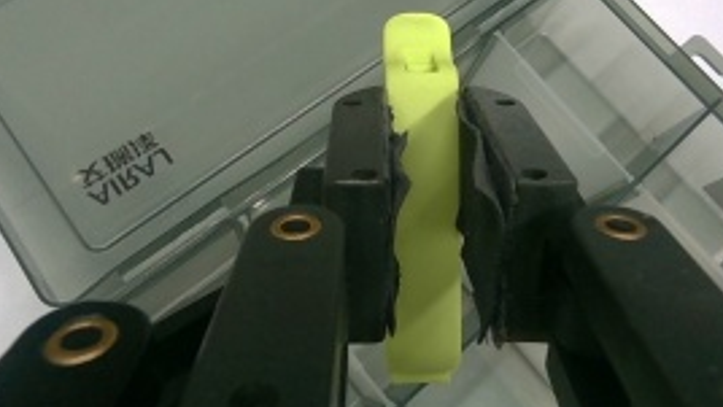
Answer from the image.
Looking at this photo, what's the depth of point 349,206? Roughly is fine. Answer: Around 0.08 m
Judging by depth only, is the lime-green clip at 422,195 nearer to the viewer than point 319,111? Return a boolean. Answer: True
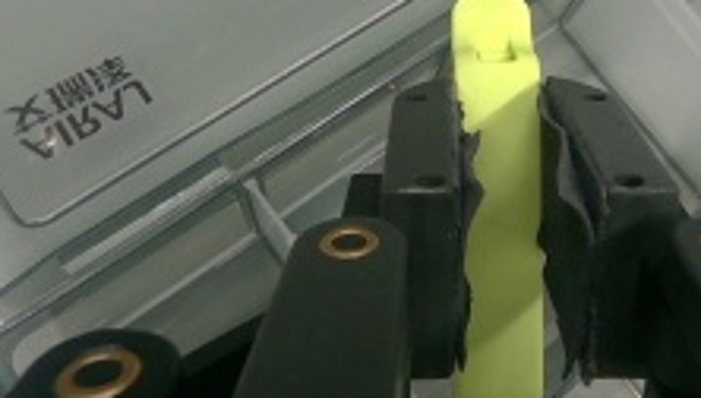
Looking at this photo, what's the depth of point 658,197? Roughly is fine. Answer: Around 0.07 m
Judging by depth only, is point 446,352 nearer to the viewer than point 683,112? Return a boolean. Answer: True
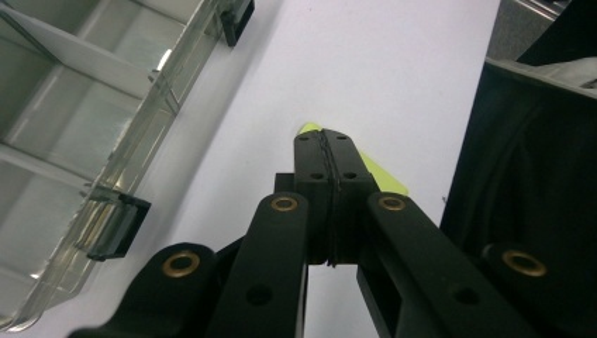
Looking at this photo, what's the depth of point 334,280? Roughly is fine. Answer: Around 0.16 m
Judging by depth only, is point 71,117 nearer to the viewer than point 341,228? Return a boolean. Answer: False
